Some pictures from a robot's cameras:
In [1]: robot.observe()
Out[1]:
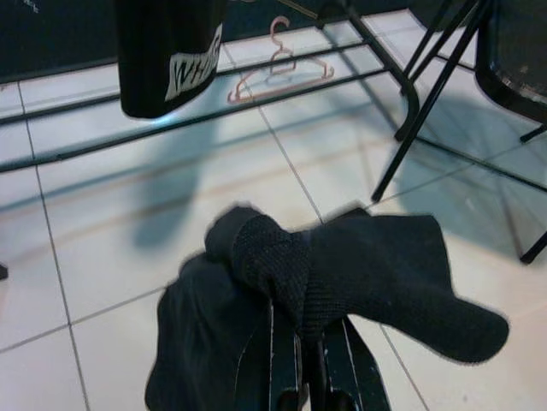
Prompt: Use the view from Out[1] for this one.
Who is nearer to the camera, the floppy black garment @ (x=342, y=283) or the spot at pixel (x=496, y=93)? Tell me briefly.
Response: The floppy black garment @ (x=342, y=283).

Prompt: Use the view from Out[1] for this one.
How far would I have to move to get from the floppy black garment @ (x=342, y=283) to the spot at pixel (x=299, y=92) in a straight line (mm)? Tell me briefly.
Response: About 890 millimetres.

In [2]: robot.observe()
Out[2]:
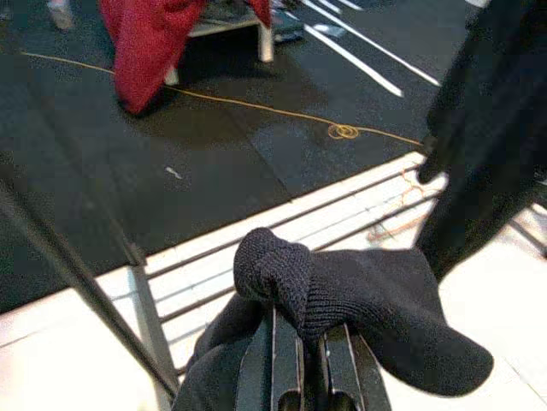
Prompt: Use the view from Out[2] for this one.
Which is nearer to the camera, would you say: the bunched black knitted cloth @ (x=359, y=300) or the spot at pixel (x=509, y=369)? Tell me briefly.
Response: It looks like the bunched black knitted cloth @ (x=359, y=300) is nearer.

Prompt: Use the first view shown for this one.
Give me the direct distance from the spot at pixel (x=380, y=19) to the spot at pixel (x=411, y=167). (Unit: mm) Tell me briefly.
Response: I get 631 millimetres.

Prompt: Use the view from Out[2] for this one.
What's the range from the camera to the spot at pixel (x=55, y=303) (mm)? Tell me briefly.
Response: It's 863 millimetres away.

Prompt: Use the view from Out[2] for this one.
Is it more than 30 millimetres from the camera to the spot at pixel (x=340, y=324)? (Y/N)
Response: Y

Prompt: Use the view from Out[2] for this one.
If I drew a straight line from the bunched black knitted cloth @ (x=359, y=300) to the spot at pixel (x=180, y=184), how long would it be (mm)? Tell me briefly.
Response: Best guess: 1047 millimetres.

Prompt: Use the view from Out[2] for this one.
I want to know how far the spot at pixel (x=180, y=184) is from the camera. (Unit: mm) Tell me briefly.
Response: Maybe 1078 millimetres.

